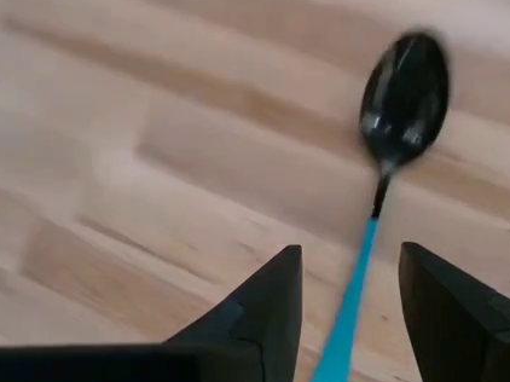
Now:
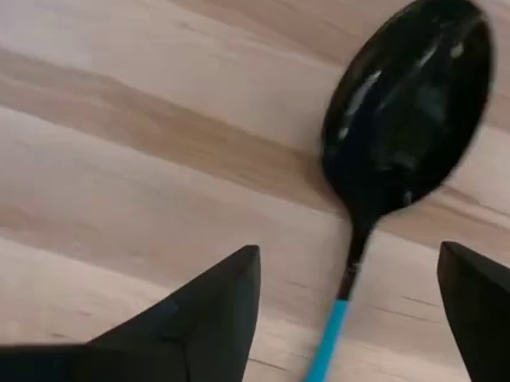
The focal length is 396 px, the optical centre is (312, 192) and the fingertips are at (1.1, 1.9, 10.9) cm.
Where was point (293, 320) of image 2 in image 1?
[338, 242]
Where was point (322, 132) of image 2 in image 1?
[359, 113]
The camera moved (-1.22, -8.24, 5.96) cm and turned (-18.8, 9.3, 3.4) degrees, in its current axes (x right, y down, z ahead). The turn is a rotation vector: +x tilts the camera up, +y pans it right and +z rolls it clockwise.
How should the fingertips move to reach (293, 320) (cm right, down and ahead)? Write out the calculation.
Match in image 1: (338, 242)
Lens distortion: small
With the camera's turn undone = (338, 242) rotated by (18.8, -9.3, -3.4) degrees = (272, 111)
Disparity in y = 111 − 320 = -209 px
Pixels from centre = 111 − 192 = -81 px
Depth = (focal length × move down − pixels from centre × move ahead) / disparity = (396 × (-8.24) − (-81) × 5.96) / (-209) = (-3263.04 − (-482.76)) / (-209) = -2780.28 / (-209) = 13.3 cm
Right of the camera = (x − centre x) × depth / focal length = (293 − 312) × 13.3 / 396 = -0.6 cm
Down from the camera = (y − centre y) × depth / focal length = (320 − 192) × 13.3 / 396 = 4.3 cm
Offset = (right, down, depth) − fingertips = (-0.6, 4.3, 13.3) − (1.1, 1.9, 10.9) = (-1.7, 2.4, 2.4) cm
Between the fingers? no
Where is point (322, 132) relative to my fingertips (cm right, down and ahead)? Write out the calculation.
Match in image 1: (359, 113)
Lens distortion: small
With the camera's turn undone = (359, 113) rotated by (18.8, -9.3, -3.4) degrees = (286, -38)
Disparity in y = -38 − 132 = -170 px
Pixels from centre = -38 − 192 = -230 px
Depth = (focal length × move down − pixels from centre × move ahead) / disparity = (396 × (-8.24) − (-230) × 5.96) / (-170) = (-3263.04 − (-1370.8)) / (-170) = -1892.24 / (-170) = 11.1 cm
Right of the camera = (x − centre x) × depth / focal length = (322 − 312) × 11.1 / 396 = 0.3 cm
Down from the camera = (y − centre y) × depth / focal length = (132 − 192) × 11.1 / 396 = -1.7 cm
Offset = (right, down, depth) − fingertips = (0.3, -1.7, 11.1) − (1.1, 1.9, 10.9) = (-0.8, -3.6, 0.2) cm
Between the fingers? no
